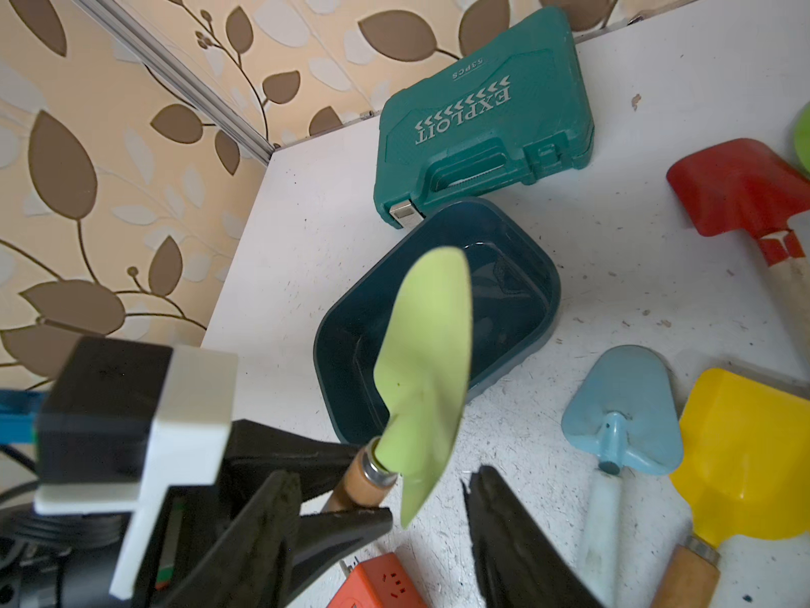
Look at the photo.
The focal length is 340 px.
To avoid the red-bladed spade seen at (749, 189), the gripper should sidestep left.
The photo shows the red-bladed spade seen at (749, 189), relative to the pale-blue plastic trowel seen at (617, 411), on the right.
Relative to the pale-blue plastic trowel seen at (617, 411), the yellow plastic scoop seen at (765, 457) is on the right in the image.
the on-screen vertical direction for getting the red-bladed spade seen at (749, 189) to the yellow plastic scoop seen at (765, 457) is down
The vertical direction in the picture that takes the pale-blue plastic trowel seen at (617, 411) to the red-bladed spade seen at (749, 189) is up.
